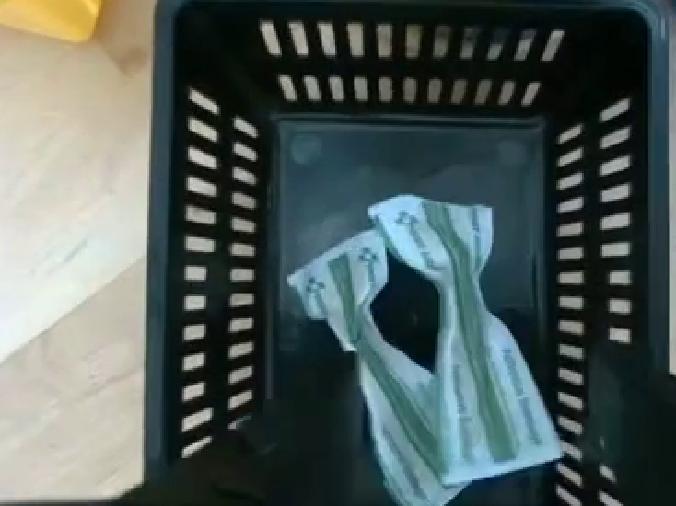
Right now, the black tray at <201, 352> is 6.8 cm from the gripper tips.
